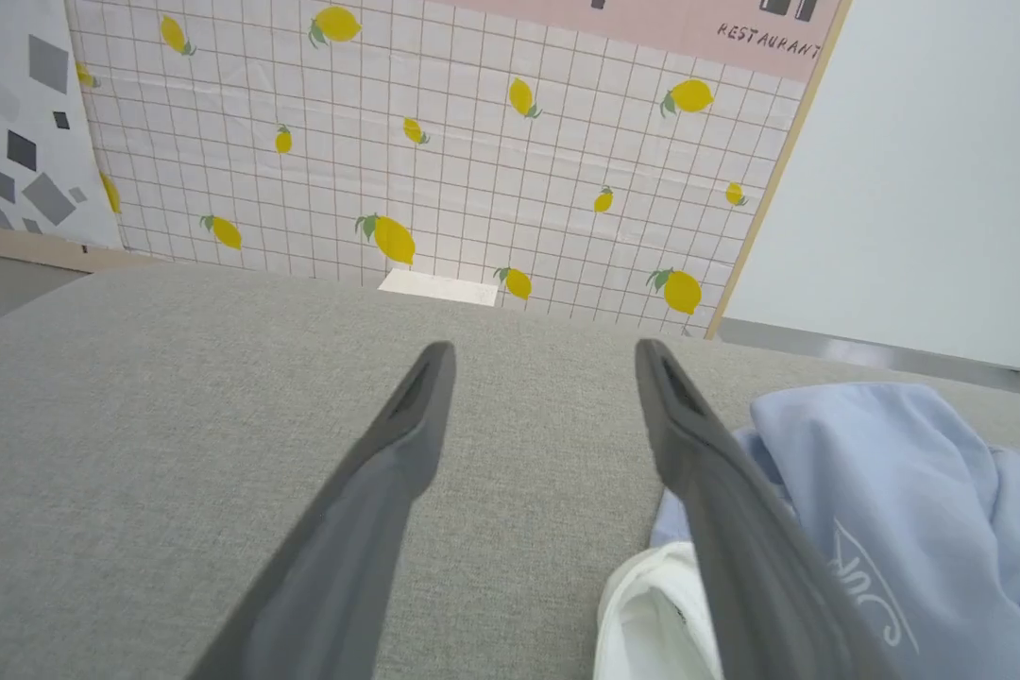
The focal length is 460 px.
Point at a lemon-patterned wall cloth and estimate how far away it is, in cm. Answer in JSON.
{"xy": [341, 140], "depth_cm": 82.1}
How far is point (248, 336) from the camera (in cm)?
32.3
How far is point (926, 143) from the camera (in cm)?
94.2
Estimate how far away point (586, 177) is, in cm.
83.9
